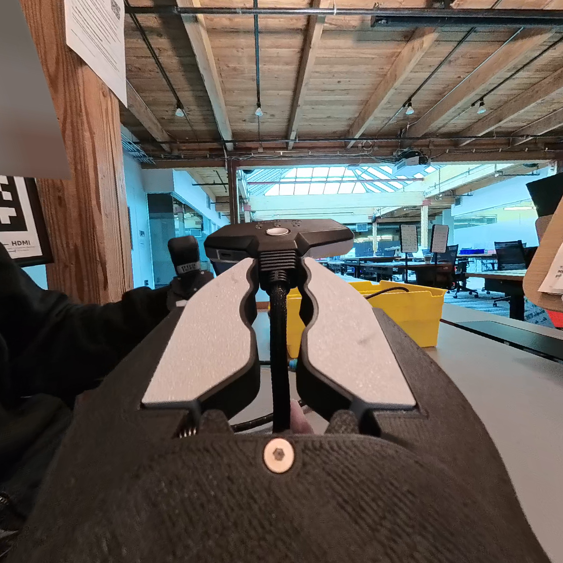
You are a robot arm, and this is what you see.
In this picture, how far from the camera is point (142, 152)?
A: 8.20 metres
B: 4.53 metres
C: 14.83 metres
B

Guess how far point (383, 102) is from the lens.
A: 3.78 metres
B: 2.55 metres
A

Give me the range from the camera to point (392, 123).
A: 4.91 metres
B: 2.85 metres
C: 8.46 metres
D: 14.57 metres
A

